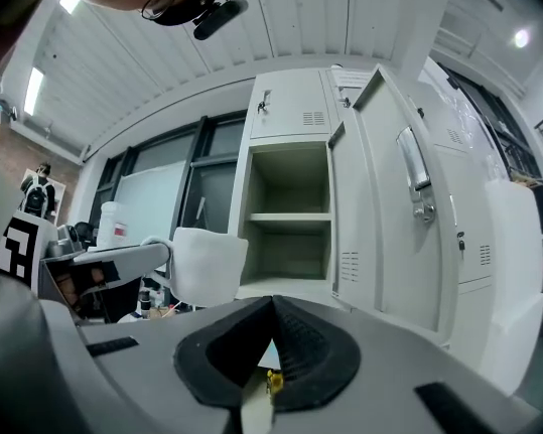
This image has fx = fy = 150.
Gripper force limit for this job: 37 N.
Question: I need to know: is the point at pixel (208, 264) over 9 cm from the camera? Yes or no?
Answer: Yes.

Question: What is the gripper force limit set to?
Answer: 37 N

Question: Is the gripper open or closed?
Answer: The gripper looks closed or nearly closed, with its two black fingers coming together at the tips.

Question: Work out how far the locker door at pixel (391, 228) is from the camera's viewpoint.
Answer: The camera is 19.1 cm from the locker door at pixel (391, 228).

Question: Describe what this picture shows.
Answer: A wide, fisheye view from a gripper shows a tall pale metal locker in a room, with dark-framed windows behind it and a white chair back to the left.

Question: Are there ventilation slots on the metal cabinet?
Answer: Yes, there are sets of slots on its doors.

